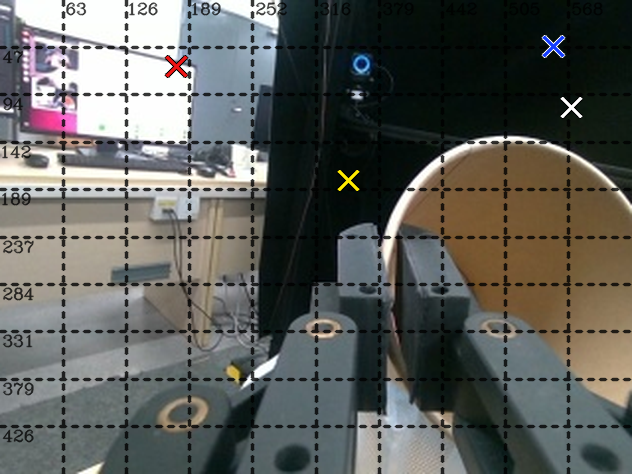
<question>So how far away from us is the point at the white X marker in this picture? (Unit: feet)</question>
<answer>~3.4 ft</answer>
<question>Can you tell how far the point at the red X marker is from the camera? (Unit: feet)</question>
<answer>~6.0 ft</answer>
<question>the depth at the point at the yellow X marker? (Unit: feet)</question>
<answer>~5.3 ft</answer>
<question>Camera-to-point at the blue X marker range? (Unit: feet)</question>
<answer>~3.5 ft</answer>
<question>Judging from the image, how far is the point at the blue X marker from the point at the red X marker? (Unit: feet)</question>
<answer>~4.7 ft</answer>
